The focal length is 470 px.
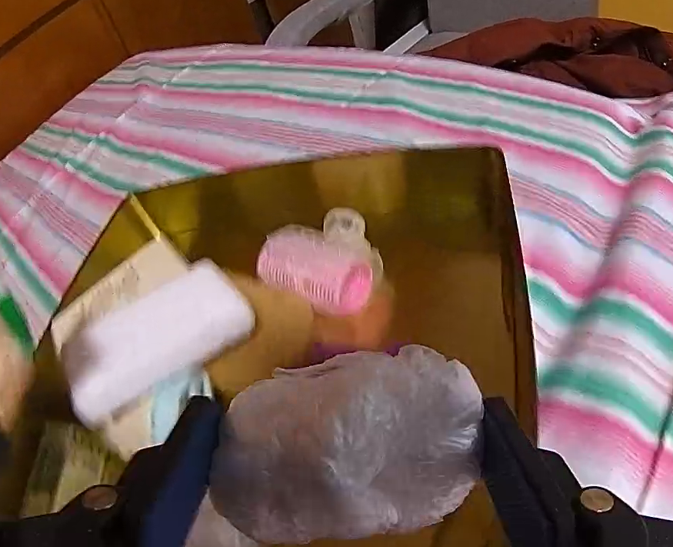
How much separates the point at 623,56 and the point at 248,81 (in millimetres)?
481

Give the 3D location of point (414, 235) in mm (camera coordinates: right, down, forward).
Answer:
(50, -25, 300)

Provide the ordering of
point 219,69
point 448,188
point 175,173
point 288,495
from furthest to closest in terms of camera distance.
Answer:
point 219,69
point 175,173
point 448,188
point 288,495

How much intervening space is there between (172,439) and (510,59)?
1.961ft

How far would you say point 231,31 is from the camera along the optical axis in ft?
3.619

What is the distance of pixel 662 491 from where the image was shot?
0.161 meters

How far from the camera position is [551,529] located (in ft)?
0.215

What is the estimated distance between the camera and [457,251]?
11.13 inches

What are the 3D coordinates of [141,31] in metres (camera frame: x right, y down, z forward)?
(-0.442, -0.547, 0.907)

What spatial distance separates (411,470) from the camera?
0.325 feet

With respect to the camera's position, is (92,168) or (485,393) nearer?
(485,393)

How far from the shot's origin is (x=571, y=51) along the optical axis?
50.9 cm

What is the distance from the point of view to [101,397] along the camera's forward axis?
190mm

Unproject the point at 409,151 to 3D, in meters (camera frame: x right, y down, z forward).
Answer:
(0.043, -0.073, 0.273)

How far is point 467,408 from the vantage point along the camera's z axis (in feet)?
0.332

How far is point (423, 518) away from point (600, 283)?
196mm

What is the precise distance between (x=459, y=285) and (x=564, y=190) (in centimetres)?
10.8

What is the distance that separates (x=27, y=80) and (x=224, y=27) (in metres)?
0.538

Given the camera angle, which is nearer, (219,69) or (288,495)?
(288,495)

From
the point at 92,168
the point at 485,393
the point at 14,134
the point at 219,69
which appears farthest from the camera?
the point at 14,134

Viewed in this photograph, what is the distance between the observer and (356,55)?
49.9 centimetres

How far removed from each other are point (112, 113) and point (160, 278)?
0.479 m

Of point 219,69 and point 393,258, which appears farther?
point 219,69
